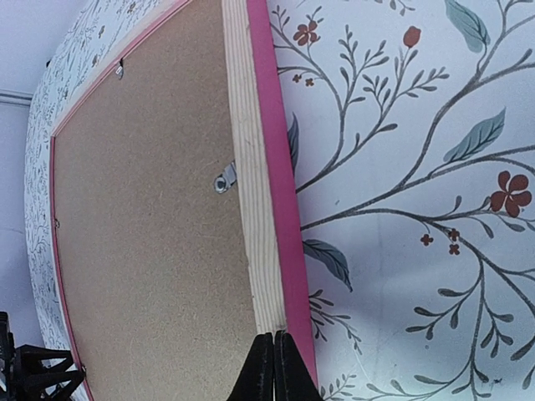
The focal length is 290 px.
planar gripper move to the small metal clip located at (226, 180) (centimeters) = 2 to the left / 4 up
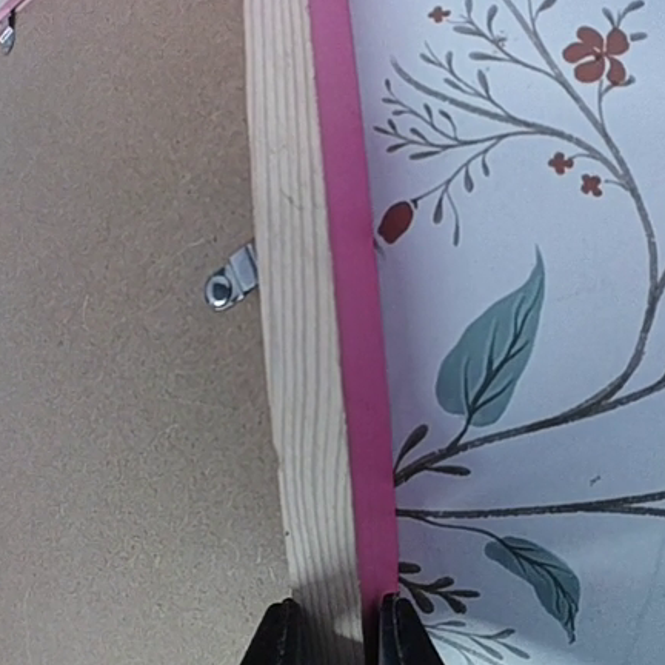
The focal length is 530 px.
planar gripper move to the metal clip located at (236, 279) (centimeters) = 2 to the left / 6 up
